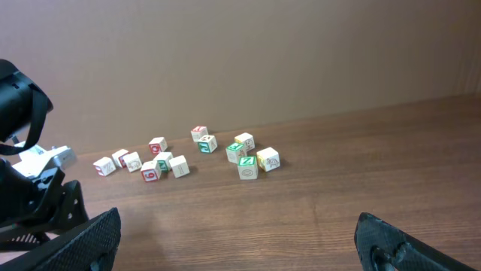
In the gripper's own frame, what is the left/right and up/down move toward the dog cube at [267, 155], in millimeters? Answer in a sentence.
In gripper coordinates, pointing the fingers straight at the dog cube at [267, 155] calls for a shift of 51 mm right and 145 mm down.
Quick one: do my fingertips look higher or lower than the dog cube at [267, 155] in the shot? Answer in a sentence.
The fingertips are lower in the shot.
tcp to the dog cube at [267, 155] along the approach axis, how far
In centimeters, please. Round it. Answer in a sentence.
Along the tool axis, the dog cube at [267, 155] sits beyond the tool tip by 31 cm.
